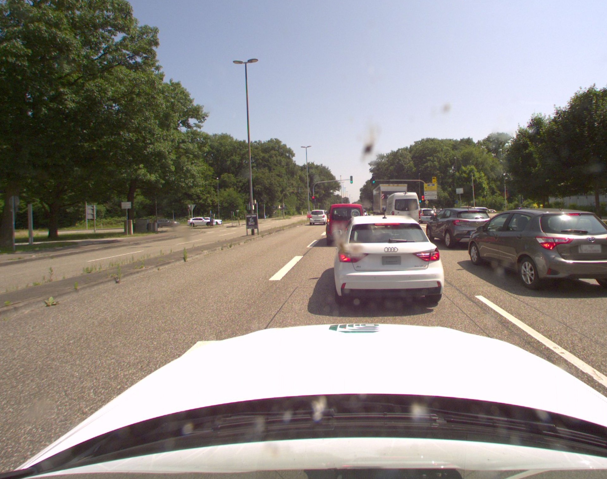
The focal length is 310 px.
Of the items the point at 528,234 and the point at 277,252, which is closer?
the point at 528,234

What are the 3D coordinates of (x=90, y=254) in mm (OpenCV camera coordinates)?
(-10066, 616, 16804)

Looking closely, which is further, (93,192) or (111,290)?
(93,192)

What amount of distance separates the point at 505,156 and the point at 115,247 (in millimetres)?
28295

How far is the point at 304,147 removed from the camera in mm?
42164

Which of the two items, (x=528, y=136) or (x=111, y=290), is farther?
(x=528, y=136)

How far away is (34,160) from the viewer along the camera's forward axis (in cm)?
1820

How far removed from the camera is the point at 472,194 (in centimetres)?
4307

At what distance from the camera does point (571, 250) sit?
4725 millimetres

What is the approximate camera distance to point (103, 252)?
17.4 m

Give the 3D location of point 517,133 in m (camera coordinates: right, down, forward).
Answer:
(17.08, -8.22, 21.42)

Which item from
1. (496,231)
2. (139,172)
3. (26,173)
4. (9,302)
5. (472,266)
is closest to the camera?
(9,302)

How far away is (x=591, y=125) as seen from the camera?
573 inches

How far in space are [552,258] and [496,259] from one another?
194 cm

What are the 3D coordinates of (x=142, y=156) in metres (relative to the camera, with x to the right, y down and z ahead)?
(-11.61, -6.14, 24.22)

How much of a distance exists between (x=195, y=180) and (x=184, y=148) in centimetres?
472

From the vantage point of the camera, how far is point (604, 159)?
569 inches

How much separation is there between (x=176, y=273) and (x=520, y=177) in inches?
1075

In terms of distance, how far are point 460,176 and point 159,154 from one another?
41111 millimetres

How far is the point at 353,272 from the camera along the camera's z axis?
453cm

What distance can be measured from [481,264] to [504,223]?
175 cm

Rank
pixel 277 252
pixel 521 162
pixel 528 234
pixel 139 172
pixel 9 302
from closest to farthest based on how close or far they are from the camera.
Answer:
pixel 528 234, pixel 9 302, pixel 277 252, pixel 521 162, pixel 139 172

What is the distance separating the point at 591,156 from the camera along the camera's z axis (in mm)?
14635
